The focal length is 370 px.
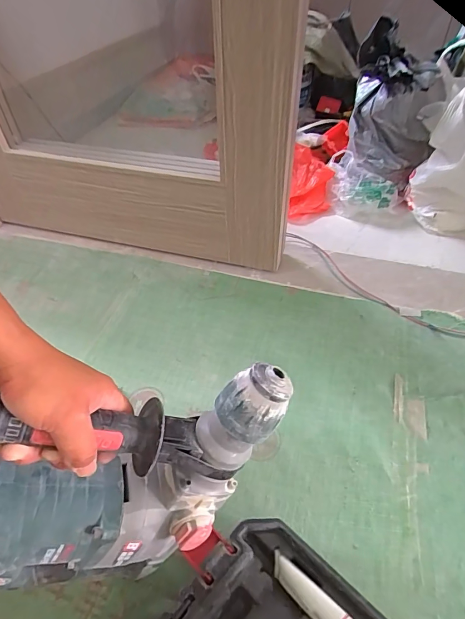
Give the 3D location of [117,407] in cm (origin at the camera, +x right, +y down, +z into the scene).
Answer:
(-10.0, 8.4, 32.3)

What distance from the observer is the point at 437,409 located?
2.093 feet

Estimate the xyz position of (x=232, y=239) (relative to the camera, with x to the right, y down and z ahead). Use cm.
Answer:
(-0.1, -16.0, 85.2)

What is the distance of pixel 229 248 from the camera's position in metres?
0.871

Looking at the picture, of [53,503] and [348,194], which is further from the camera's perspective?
[348,194]

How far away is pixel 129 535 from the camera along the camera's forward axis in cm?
34.5

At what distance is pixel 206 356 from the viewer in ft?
2.414

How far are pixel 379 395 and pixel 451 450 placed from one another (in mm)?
131

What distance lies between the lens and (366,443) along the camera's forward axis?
603 mm

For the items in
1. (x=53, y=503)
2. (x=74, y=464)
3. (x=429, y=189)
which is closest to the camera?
(x=74, y=464)

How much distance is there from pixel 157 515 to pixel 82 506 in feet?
0.226

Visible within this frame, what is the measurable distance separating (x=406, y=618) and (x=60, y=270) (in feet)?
3.037

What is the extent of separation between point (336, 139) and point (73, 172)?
2.638 ft

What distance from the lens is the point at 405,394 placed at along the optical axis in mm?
659

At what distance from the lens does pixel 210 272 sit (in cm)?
88.6

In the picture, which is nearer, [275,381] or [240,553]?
[275,381]

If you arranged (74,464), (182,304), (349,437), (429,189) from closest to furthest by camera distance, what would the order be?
1. (74,464)
2. (349,437)
3. (182,304)
4. (429,189)

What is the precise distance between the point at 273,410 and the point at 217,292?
1.831ft

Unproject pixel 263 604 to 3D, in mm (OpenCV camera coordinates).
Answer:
(37, 352, 446)

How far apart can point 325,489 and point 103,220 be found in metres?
0.760

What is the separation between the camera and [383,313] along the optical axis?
0.790 metres

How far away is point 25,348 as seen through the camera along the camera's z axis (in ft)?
0.883

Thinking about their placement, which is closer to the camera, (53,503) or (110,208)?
(53,503)
